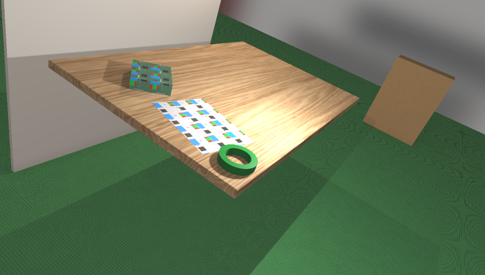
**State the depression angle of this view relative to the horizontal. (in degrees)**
29

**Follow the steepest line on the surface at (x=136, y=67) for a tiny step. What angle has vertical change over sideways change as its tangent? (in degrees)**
0

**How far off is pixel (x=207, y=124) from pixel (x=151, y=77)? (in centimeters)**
27.6

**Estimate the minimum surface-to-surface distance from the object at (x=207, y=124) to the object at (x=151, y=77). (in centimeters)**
3.6

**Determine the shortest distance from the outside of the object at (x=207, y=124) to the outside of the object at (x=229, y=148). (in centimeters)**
0.7

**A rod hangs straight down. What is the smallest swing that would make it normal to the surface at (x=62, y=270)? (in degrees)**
0

